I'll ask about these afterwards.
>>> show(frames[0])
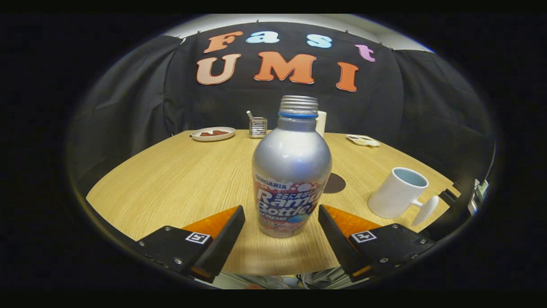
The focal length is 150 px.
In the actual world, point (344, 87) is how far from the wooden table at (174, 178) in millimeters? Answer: Around 821 millimetres, point to point.
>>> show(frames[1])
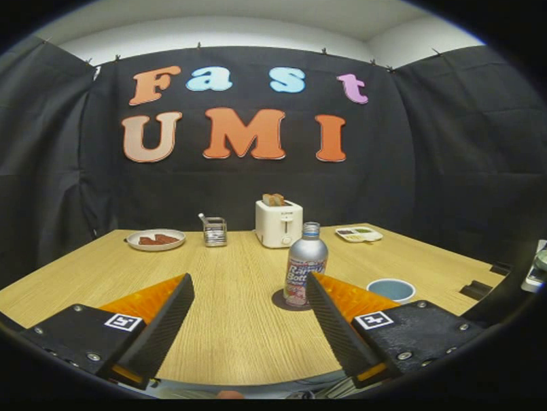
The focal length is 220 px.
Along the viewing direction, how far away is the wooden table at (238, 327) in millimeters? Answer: The depth is 285 millimetres.
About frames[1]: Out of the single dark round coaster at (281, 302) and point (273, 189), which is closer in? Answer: The single dark round coaster at (281, 302), by the look of it.
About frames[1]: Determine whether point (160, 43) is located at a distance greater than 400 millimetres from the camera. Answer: Yep
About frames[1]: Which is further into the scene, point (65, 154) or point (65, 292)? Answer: Point (65, 154), by depth.
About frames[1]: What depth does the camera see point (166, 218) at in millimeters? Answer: Point (166, 218) sits about 803 millimetres away.
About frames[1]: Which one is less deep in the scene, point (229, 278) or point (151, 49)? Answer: It looks like point (229, 278) is nearer.
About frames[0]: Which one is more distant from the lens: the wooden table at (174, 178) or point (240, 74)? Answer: Point (240, 74) is the more distant one.
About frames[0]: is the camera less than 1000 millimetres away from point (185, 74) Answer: Yep
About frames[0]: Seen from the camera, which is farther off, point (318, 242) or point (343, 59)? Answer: Point (343, 59), it's more distant.
